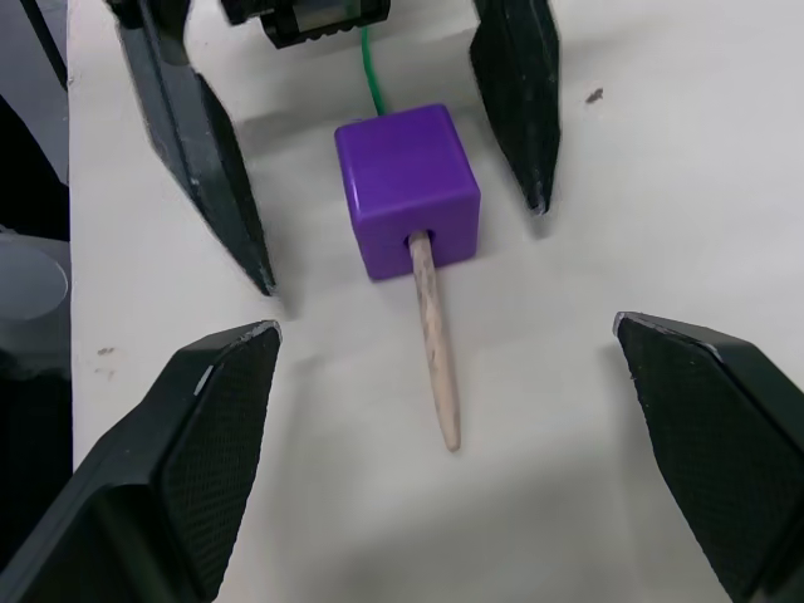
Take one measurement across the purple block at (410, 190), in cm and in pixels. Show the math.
True size ≈ 2.7 cm
Endpoints: (349, 205), (472, 176)
Size in pixels = √((472 - 349)² + (205 - 176)²) = 126 px
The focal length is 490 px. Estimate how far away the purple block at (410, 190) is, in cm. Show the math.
Depth = focal length × true size / size in pixels = 490 × 2.7 / 126 = 10.5 cm
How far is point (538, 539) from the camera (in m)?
0.095
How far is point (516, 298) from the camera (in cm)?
11.9
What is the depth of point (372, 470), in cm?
10.4
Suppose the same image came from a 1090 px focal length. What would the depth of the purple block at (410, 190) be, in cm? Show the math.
Depth = focal length × true size / size in pixels = 1090 × 2.7 / 126 = 23.4 cm
